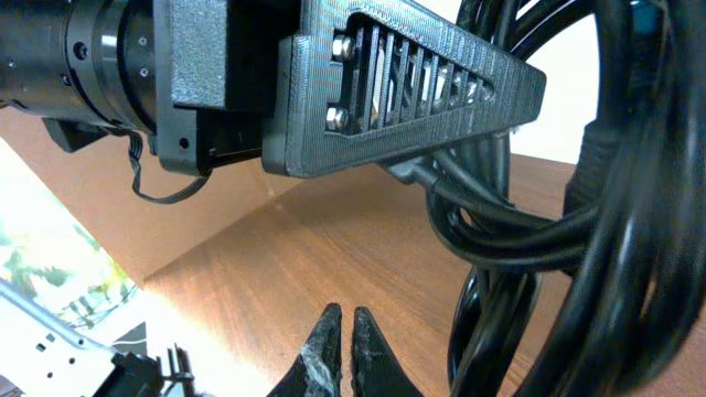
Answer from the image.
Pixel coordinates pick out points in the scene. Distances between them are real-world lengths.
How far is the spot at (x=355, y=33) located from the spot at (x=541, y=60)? They're about 62.6 centimetres apart.
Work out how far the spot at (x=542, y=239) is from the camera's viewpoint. I'd estimate 9.0 centimetres.
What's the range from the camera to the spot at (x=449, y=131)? Roughly 11.4 centimetres from the viewpoint.
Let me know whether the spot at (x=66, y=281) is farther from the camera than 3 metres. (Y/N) N
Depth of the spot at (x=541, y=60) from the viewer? 61.2 centimetres.
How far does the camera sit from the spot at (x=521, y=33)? Around 10.9 centimetres.
